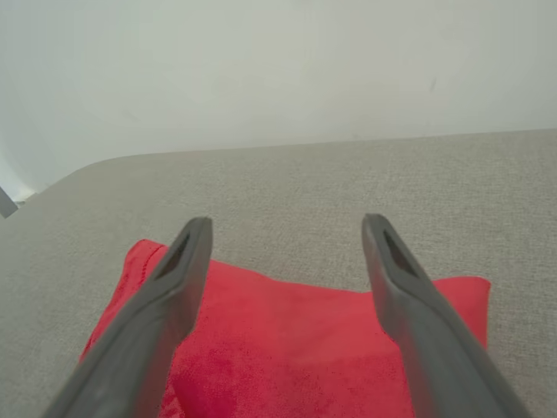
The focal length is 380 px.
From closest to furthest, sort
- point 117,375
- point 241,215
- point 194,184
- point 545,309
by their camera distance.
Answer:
1. point 117,375
2. point 545,309
3. point 241,215
4. point 194,184

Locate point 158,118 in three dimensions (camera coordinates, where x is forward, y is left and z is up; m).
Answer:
(0.752, 0.231, 0.175)

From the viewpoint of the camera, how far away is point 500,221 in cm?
24.1

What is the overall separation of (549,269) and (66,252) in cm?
40.7

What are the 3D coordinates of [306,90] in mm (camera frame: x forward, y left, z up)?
(588, -44, 184)

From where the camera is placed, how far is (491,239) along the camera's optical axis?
23.1 cm

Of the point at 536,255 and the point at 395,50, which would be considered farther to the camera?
the point at 395,50

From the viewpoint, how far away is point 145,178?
495 mm

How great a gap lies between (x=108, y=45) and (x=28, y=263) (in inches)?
18.28

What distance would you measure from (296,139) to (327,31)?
182 mm

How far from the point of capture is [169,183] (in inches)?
17.75

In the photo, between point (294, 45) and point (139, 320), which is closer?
point (139, 320)

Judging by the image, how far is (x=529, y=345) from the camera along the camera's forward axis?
17.1 centimetres

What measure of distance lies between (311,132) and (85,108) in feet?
1.672

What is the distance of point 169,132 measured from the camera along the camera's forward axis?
0.763 metres

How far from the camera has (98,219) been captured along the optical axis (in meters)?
0.425

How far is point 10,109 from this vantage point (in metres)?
0.938

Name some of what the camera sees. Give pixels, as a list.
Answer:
- garment (285, 366)
